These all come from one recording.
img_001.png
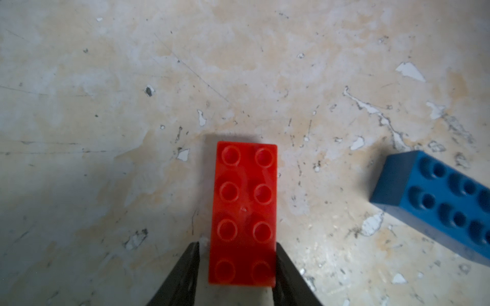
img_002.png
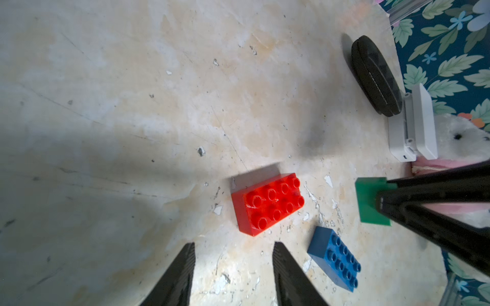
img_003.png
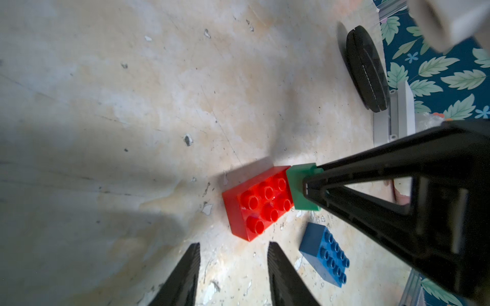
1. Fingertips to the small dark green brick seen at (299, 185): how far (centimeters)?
6.5
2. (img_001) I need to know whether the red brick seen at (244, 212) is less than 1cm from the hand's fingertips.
No
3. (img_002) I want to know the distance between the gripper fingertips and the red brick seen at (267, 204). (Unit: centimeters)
5.2
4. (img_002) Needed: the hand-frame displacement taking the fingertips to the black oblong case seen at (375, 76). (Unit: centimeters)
24.6 right, then 6.5 up, then 26.4 forward
